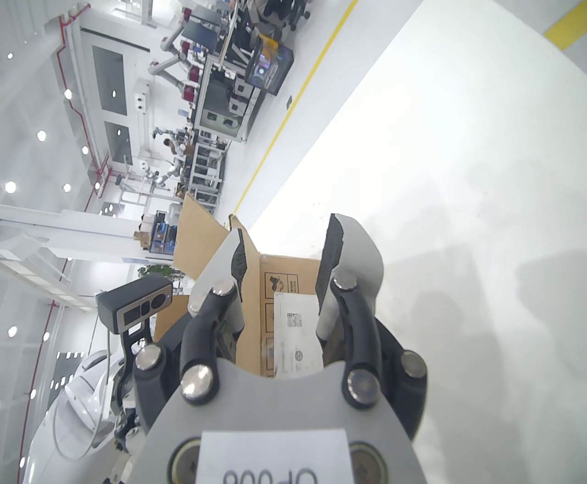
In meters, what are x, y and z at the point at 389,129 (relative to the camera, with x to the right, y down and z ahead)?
(0.155, -0.158, 0.317)

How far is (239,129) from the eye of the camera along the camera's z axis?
3.557m

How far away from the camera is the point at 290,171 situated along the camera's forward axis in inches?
80.56

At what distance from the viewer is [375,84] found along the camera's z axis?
35.2cm

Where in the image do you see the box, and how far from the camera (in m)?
(279, 284), 0.283 m

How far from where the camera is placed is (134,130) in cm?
562.6

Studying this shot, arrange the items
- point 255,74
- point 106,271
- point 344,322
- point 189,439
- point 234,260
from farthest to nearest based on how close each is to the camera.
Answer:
point 106,271 > point 255,74 > point 234,260 > point 344,322 > point 189,439

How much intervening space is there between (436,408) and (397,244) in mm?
170

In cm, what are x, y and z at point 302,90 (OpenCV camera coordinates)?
(16.7, -140.9, 207.5)

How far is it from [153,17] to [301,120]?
15.099 ft

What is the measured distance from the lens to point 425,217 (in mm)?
247

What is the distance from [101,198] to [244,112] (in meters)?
5.377

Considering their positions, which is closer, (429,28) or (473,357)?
(473,357)

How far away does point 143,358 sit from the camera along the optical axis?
64 millimetres

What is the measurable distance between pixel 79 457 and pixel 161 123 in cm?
661.7

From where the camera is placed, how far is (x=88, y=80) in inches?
182.34

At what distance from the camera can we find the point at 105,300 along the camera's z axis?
20.1 centimetres

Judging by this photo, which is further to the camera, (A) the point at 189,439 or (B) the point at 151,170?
(B) the point at 151,170
